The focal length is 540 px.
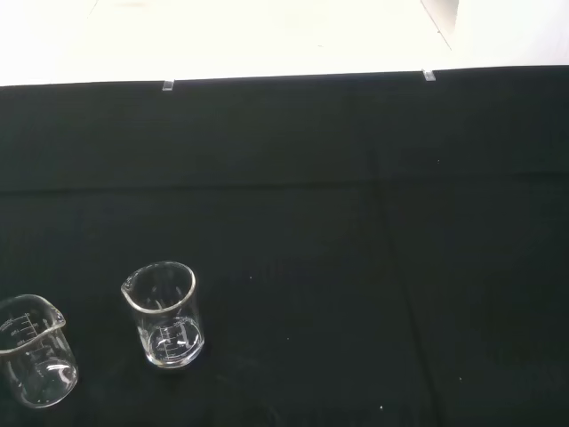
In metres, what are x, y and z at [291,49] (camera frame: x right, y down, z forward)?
(0.009, -0.360, 1.190)

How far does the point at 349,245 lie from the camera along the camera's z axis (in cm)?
71.0

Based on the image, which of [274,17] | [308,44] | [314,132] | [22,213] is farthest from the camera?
[274,17]

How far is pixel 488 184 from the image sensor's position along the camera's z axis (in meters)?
0.80

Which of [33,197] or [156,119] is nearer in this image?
[33,197]

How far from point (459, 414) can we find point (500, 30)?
2.849 feet

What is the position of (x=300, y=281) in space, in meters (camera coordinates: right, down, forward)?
(0.017, 0.083, 0.662)

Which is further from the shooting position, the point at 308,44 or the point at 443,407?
the point at 308,44

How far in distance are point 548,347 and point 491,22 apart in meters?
0.77

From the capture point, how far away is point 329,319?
0.62 meters

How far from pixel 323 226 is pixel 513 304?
0.25 m

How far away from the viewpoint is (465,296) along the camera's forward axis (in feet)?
2.11

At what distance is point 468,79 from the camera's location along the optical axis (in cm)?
105.3

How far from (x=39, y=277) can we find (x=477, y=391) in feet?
1.70

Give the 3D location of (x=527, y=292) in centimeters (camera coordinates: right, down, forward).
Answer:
(28.5, 9.3, 64.9)

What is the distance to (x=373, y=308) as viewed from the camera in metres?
0.63

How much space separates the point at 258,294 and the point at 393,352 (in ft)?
0.55

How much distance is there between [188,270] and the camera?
54.0cm

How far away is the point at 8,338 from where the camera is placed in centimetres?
52.6

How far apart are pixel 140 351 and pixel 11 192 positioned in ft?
1.20

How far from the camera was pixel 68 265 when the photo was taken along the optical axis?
0.68m

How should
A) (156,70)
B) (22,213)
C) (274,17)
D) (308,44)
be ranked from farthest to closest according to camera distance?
(274,17), (308,44), (156,70), (22,213)

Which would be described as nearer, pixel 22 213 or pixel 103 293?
pixel 103 293
